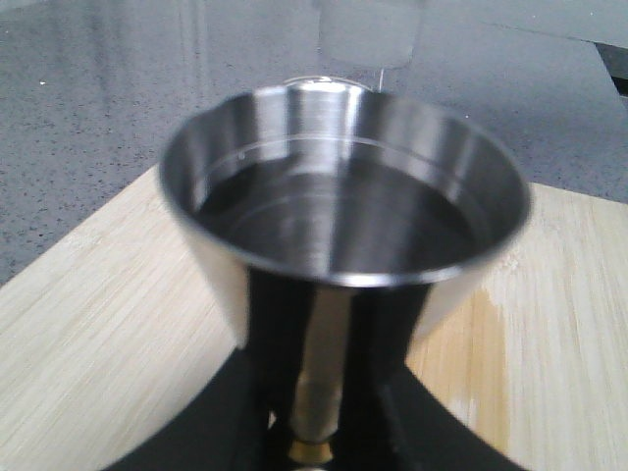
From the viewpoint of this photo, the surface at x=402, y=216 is 4 inches away.
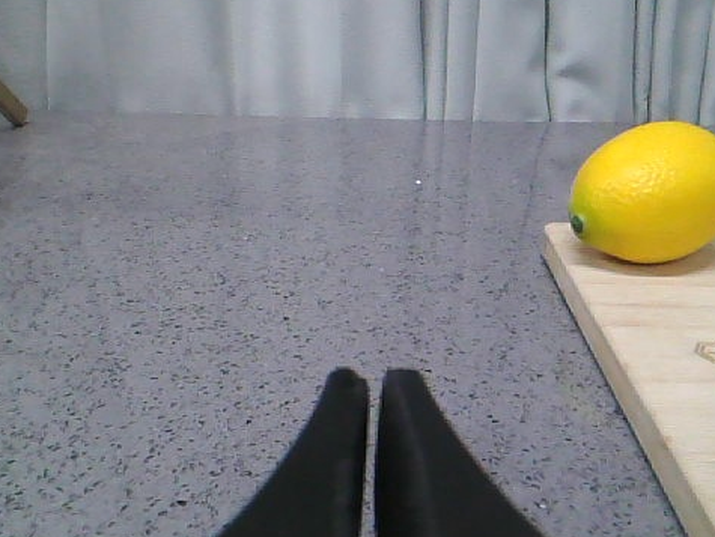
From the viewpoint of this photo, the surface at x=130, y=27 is 27 inches away.
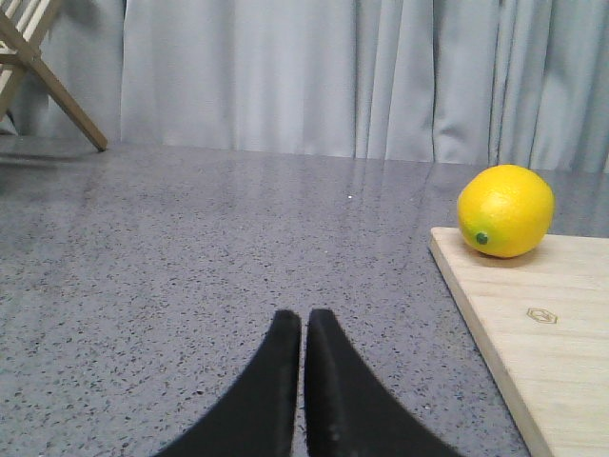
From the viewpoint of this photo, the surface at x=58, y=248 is 15 inches away.
